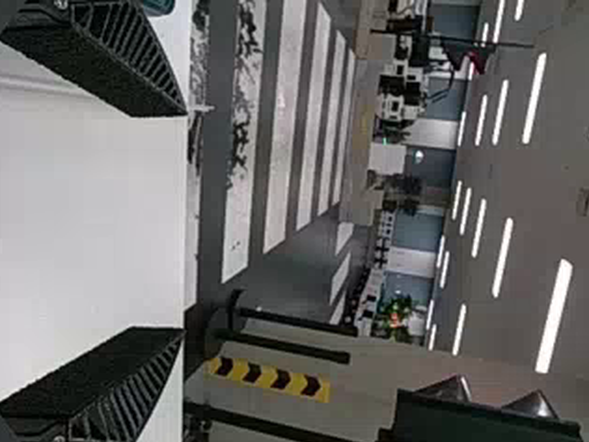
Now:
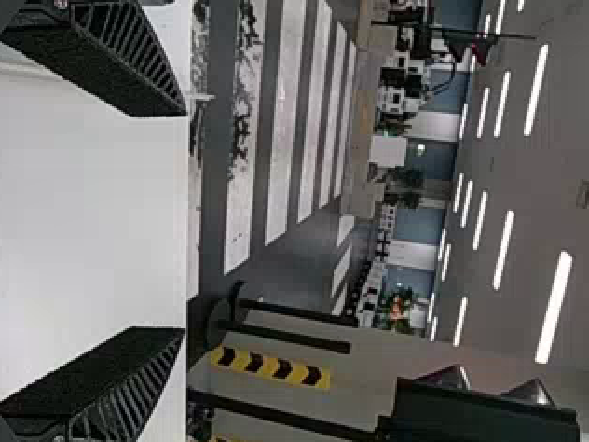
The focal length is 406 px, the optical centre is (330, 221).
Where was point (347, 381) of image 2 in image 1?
[347, 392]
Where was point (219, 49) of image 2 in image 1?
[218, 58]
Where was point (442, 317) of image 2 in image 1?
[441, 325]
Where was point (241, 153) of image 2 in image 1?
[240, 161]
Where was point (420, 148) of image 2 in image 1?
[418, 155]
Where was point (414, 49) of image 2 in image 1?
[413, 57]
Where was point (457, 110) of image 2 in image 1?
[456, 118]
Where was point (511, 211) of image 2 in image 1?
[510, 219]
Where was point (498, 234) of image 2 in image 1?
[497, 241]
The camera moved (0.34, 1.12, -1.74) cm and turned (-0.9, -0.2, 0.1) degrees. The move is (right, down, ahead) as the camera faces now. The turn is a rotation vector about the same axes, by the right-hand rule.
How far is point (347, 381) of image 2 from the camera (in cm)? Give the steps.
Match in image 1: (347, 392)
Lens distortion: small
Corrected for the turn = (347, 392) rotated by (0.9, 0.2, -0.1) degrees = (349, 385)
Shift in y = 385 - 381 = 4 px, too small to triangulate
Depth by eye ≈ 250.0 cm
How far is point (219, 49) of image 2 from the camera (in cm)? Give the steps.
Match in image 1: (218, 58)
Lens distortion: small
Corrected for the turn = (218, 58) rotated by (0.9, 0.2, -0.1) degrees = (219, 51)
Shift in y = 51 - 49 = 2 px, too small to triangulate
Depth by eye ≈ 215.9 cm
